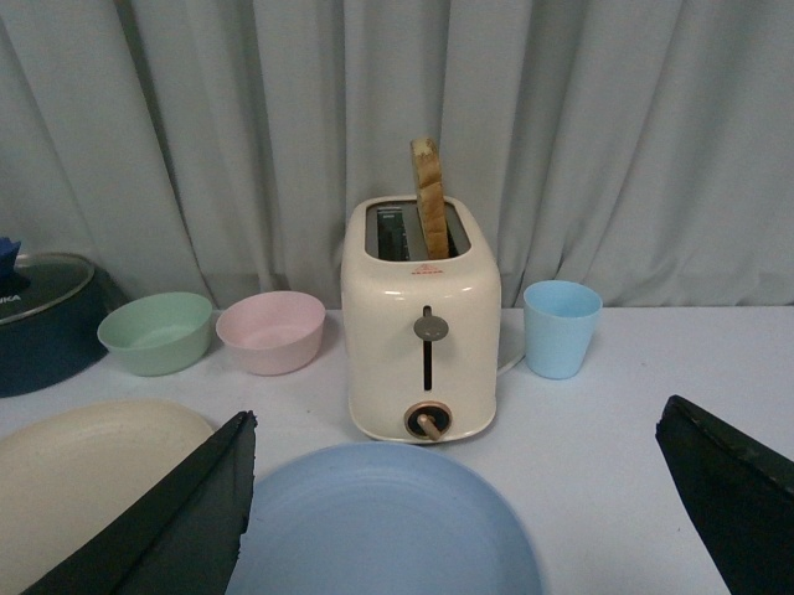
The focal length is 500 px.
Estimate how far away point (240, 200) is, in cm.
54.3
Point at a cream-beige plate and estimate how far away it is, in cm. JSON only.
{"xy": [76, 467], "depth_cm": 41.8}
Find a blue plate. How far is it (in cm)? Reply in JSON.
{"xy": [367, 517], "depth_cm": 36.9}
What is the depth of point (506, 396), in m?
0.50
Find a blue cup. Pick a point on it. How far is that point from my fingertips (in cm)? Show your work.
Where the fingertips would meet: at (436, 414), depth ≈ 10.0 cm
Blue cup: at (561, 334), depth ≈ 48.0 cm
Ahead = object depth - fingertip depth = 48.0 - 10.0 = 38.0 cm
Right of the fingertips ≈ 15.1 cm
Down from the fingertips ≈ 0.7 cm
Straight-line distance = √(ahead² + right² + down²) = √(38.0² + 15.1² + 0.7²) = 40.9 cm
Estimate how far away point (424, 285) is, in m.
0.37
